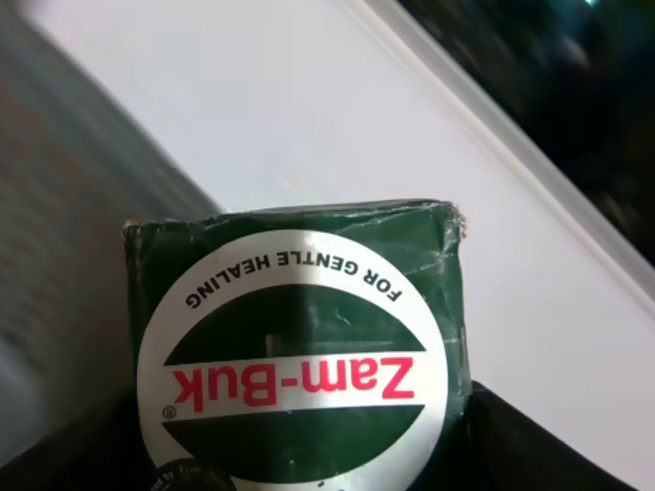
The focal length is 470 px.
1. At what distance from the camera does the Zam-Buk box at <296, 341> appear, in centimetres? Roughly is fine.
About 7 cm
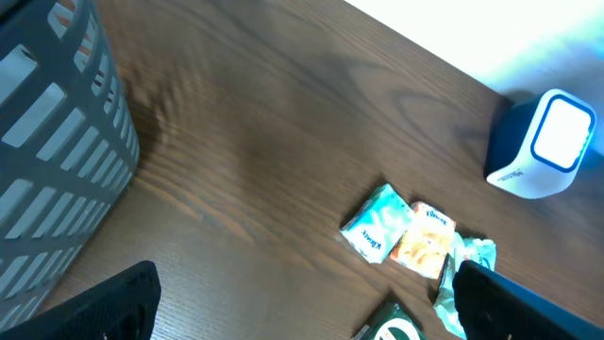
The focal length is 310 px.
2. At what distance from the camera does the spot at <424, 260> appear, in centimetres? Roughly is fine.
About 34 cm
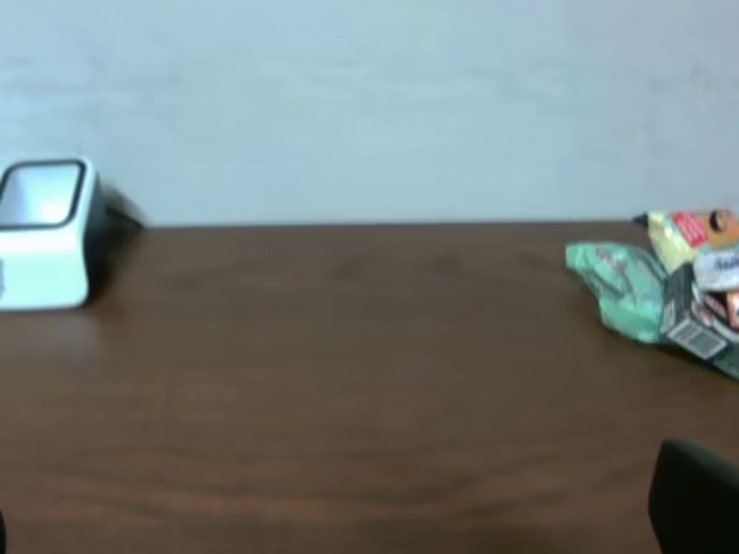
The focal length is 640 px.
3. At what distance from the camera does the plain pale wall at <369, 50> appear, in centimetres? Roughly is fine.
About 56 cm
